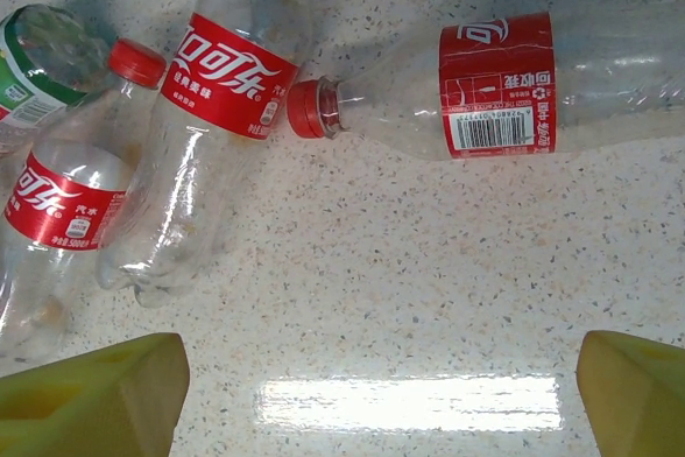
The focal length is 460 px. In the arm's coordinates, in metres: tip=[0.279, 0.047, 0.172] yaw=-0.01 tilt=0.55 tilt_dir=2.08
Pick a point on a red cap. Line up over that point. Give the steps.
Red cap: pixel (133, 60)
Spot straight below the gripper: (468, 253)
Offset right in the image ≈ -0.185 m
Offset up in the image ≈ 0.112 m
Image right, in the arm's axes = (cos(yaw), sin(yaw)) = (cos(-0.01), sin(-0.01)) = (1.000, -0.010)
Image up, in the arm's axes = (-sin(yaw), cos(yaw)) = (0.010, 1.000)
Move = offset right × image right + offset up × image up = -0.185 × (1.000, -0.010) + 0.112 × (0.010, 1.000) = (-0.184, 0.114) m
Goal = tip + move = (0.279, 0.047) + (-0.184, 0.114) = (0.095, 0.161) m
Distance to move = √((-0.184)² + 0.114²) = 0.216 m
Already lined up (within 0.02 m)? 0.216 ≥ 0.02, so no
